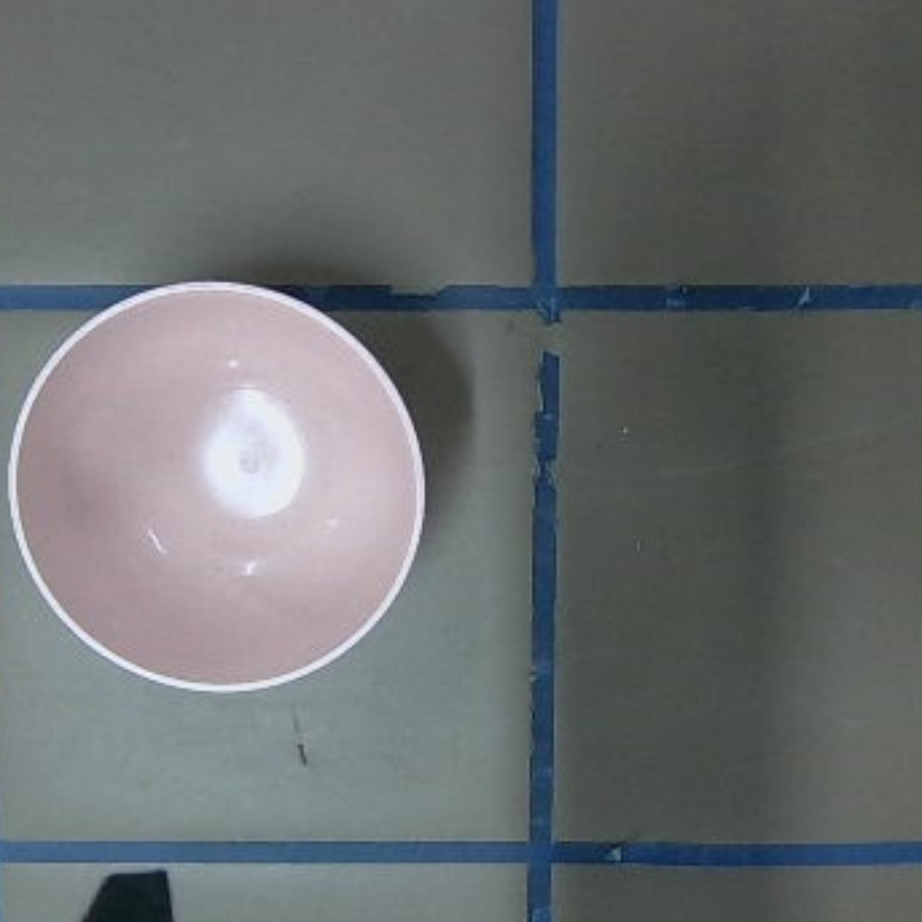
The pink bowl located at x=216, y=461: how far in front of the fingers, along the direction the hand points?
35.4 cm.

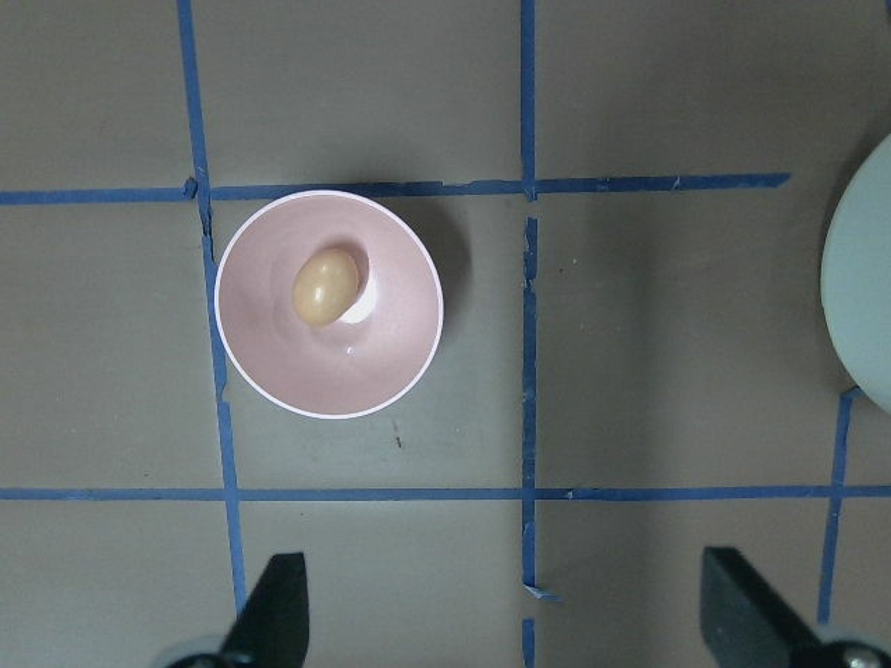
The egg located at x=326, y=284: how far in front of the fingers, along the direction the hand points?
29.7 cm.

